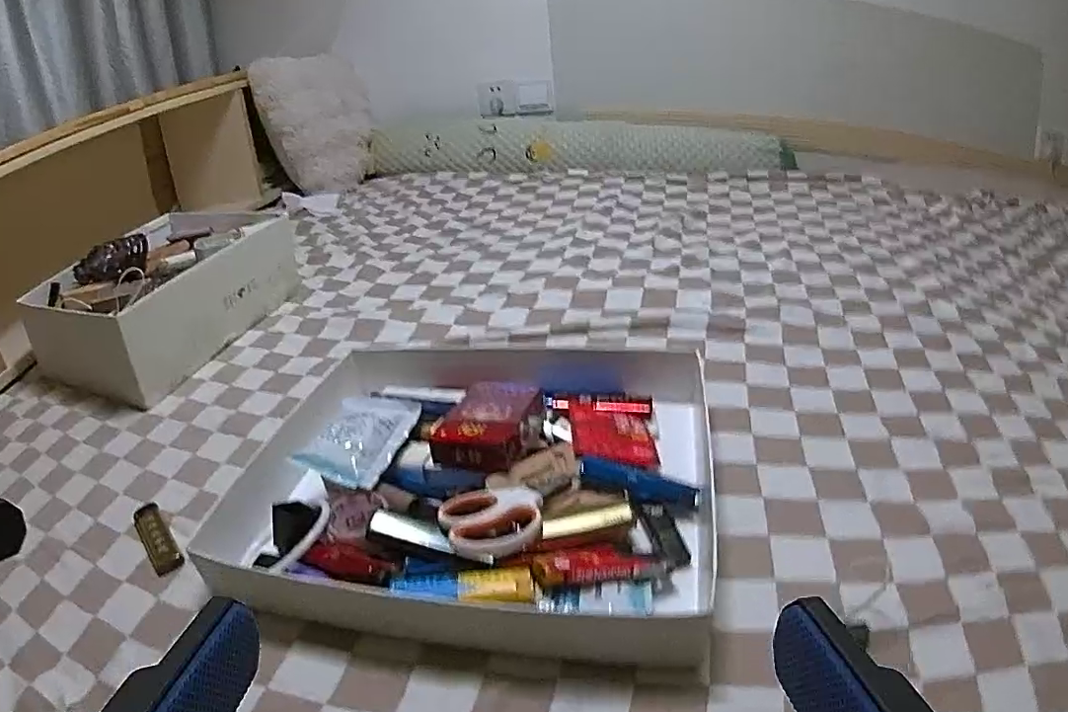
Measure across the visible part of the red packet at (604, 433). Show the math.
True size ≈ 6.1 cm
Endpoints: (571, 427), (654, 444)
Size in the image = sqrt((654 - 571)^2 + (444 - 427)^2) = 85 px
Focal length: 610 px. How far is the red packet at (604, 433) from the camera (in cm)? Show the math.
Distance = focal length * true size / size in the image = 610 * 6.1 / 85 = 43.8 cm
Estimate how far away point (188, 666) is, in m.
0.081
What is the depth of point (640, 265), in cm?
73.3
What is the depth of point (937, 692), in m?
0.244
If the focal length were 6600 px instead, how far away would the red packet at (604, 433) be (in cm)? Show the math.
Distance = focal length * true size / size in the image = 6600 * 6.1 / 85 = 473.6 cm
